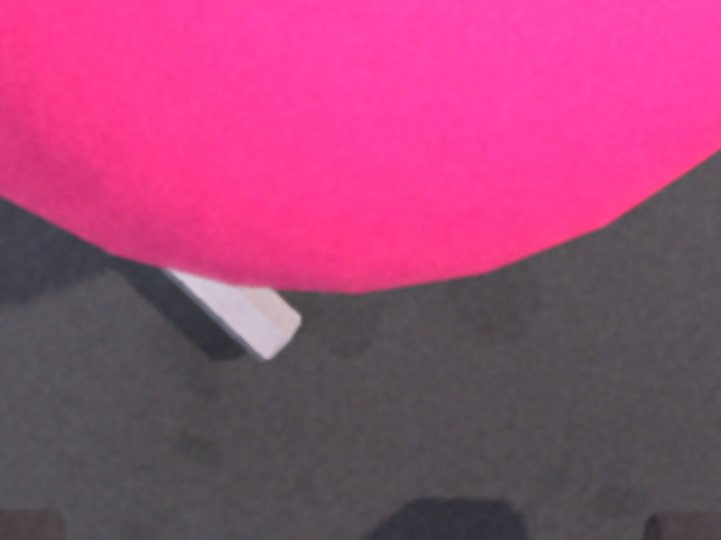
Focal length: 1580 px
What's the distance from my viewpoint to the surface at (658,467)?
0.140 m or so.

What's the camera's distance to the surface at (577,467)?
0.141 m or so.

how far away is the surface at (658,467) from the surface at (577,467)
Approximately 0.007 m.

i need the depth for the surface at (337,373)
Roughly 0.139 m.

Say how far the surface at (337,373) is from the surface at (8,413).
Around 0.030 m.

Estimate how far from the lens the surface at (8,413) is.
The camera is 0.142 m from the surface at (8,413).

